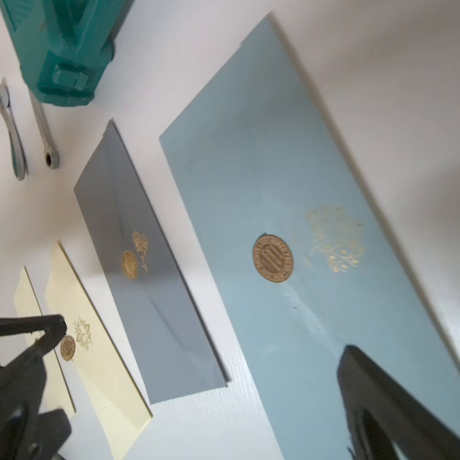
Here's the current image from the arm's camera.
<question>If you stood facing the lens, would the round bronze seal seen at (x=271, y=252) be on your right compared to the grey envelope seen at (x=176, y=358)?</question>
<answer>No.</answer>
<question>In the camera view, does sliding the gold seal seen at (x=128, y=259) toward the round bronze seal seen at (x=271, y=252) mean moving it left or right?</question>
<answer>Right.</answer>
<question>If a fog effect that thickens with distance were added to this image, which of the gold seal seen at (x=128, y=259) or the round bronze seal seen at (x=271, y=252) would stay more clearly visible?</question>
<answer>The round bronze seal.</answer>
